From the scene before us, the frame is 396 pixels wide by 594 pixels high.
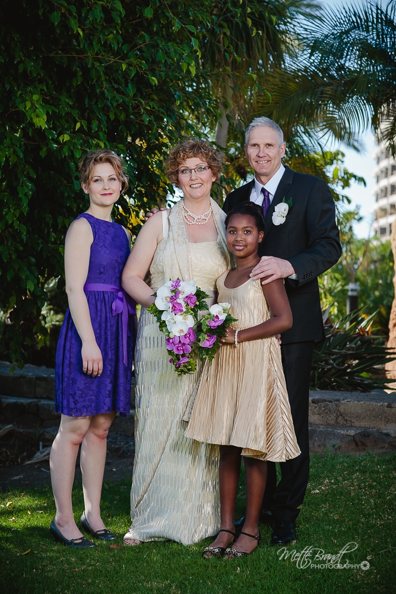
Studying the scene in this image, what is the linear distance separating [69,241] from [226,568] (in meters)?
2.10

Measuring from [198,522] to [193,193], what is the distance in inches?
82.0

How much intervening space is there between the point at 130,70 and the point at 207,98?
118cm

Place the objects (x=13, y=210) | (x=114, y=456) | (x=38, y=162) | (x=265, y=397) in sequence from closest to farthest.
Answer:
(x=265, y=397)
(x=13, y=210)
(x=38, y=162)
(x=114, y=456)

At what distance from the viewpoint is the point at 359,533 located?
12.2 feet

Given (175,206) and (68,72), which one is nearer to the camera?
(175,206)

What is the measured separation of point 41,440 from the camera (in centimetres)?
650

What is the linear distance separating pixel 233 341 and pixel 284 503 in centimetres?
117

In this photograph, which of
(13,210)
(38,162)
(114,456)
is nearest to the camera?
(13,210)

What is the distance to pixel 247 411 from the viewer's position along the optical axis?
337cm

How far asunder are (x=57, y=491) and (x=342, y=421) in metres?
3.38

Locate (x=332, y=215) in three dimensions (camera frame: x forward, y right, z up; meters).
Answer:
(3.76, 0.86, 0.53)

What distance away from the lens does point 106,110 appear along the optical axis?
16.2 ft

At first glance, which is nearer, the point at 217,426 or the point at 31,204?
the point at 217,426

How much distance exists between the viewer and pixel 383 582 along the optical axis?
10.0ft

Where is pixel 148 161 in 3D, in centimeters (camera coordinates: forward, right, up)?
(537, -46, 125)

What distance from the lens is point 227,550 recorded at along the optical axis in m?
3.37

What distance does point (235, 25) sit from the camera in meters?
9.02

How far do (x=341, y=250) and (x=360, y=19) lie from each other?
19.6 feet

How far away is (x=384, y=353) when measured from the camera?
8.02 meters

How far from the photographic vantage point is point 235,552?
3336mm

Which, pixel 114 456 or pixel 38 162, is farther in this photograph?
pixel 114 456

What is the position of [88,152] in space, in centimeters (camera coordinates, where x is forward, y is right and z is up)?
(411, -77, 102)
